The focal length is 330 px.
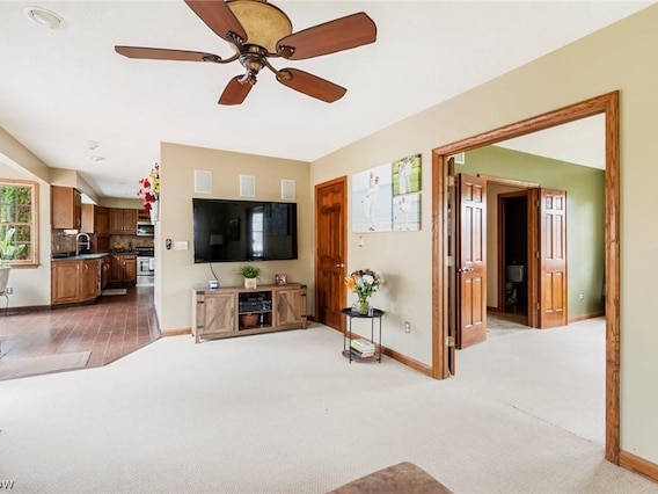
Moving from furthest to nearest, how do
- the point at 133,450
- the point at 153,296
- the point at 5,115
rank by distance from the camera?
the point at 153,296
the point at 5,115
the point at 133,450

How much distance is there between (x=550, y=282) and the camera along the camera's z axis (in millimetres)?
5289

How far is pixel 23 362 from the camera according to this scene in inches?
131

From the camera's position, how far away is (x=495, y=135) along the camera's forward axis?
2.73 meters

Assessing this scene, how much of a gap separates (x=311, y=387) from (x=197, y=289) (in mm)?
2353

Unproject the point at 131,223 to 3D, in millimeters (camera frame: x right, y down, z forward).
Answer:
(-5999, -721, 9874)

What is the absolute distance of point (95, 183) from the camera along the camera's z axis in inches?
298

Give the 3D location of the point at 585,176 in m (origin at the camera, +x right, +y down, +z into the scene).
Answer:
(4.28, -1.17, 5.78)

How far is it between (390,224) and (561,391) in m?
2.17

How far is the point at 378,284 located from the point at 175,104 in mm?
2745

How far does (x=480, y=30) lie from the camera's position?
2.11 meters

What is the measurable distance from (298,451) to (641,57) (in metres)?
3.04

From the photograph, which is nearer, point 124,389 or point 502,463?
point 502,463

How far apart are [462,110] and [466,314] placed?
8.02ft

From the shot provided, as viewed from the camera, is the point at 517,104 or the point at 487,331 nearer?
the point at 517,104

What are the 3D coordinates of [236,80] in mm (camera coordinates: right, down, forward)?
(-571, -1025, 2036)

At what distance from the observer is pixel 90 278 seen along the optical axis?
6586 millimetres

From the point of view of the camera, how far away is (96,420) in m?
2.29

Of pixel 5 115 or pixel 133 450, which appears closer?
pixel 133 450

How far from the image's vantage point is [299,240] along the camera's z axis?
534 cm

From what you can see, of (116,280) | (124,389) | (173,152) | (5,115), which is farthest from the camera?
(116,280)

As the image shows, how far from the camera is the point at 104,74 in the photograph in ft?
8.38

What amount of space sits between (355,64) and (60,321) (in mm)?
5657
